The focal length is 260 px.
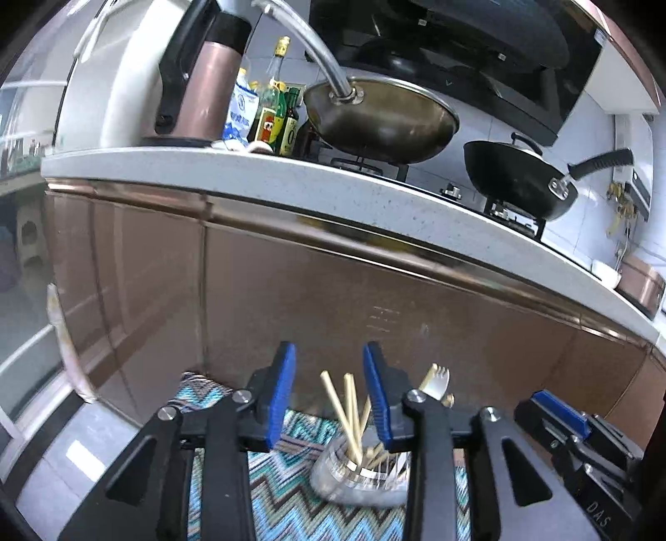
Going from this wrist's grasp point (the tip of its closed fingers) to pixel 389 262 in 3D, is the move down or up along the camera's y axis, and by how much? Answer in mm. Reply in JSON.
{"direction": "up", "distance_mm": 52}

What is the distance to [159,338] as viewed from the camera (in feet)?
1.131

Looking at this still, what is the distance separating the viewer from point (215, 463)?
0.049 metres

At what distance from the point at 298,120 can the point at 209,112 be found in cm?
46.4

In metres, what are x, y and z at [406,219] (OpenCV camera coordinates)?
(0.073, -0.057, 0.229)

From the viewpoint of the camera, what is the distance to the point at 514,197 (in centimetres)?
42.0

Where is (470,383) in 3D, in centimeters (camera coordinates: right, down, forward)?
(20.5, 15.1, 31.1)

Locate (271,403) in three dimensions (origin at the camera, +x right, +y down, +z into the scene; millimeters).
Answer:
(-19, 41, 76)

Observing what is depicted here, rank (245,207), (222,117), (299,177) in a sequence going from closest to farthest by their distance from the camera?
(299,177) < (245,207) < (222,117)

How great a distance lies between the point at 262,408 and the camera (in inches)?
2.90

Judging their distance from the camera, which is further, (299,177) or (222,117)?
(222,117)

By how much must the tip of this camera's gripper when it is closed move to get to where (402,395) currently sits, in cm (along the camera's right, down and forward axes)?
(2.6, 0.6, -5.0)

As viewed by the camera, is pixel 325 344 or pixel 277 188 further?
pixel 325 344

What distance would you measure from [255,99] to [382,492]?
698 millimetres

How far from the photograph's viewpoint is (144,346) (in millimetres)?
361

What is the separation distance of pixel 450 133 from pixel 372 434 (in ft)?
1.690

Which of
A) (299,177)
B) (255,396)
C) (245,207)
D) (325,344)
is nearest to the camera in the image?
(255,396)

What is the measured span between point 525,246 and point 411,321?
16.0 centimetres

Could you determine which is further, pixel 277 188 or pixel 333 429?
pixel 333 429

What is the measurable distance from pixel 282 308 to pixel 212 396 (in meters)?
0.192

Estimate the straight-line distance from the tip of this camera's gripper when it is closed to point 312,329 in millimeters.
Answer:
169

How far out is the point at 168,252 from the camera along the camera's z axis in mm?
281

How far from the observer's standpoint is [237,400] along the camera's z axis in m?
0.075

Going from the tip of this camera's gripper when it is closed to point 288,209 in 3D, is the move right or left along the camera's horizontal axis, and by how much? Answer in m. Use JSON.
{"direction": "left", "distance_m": 0.041}

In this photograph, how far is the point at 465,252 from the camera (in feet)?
0.763

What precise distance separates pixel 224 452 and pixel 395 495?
261mm

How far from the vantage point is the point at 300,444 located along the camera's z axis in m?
0.300
